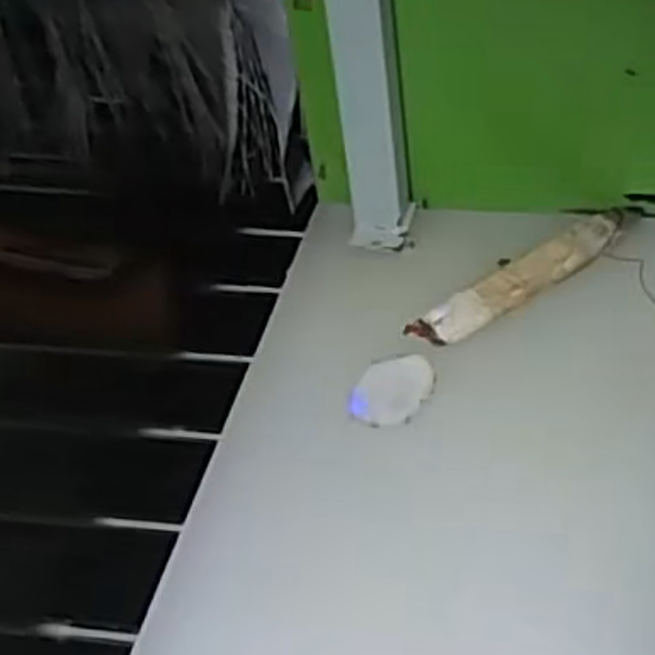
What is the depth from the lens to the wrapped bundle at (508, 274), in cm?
57.9
